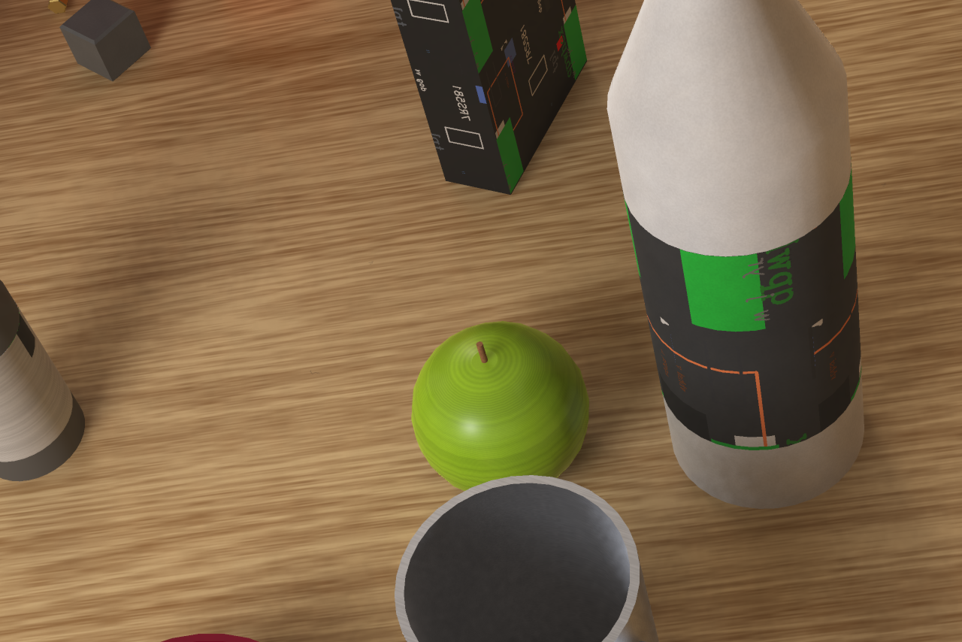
point-to-point distance the point at 956,83–the cube seen at 105,37:
41.7cm.
the cube seen at 105,37 behind the point at 774,157 (depth):
36.1cm.
the point at 293,328 depth:
79.0cm.
range to the point at 956,83:
80.5cm.
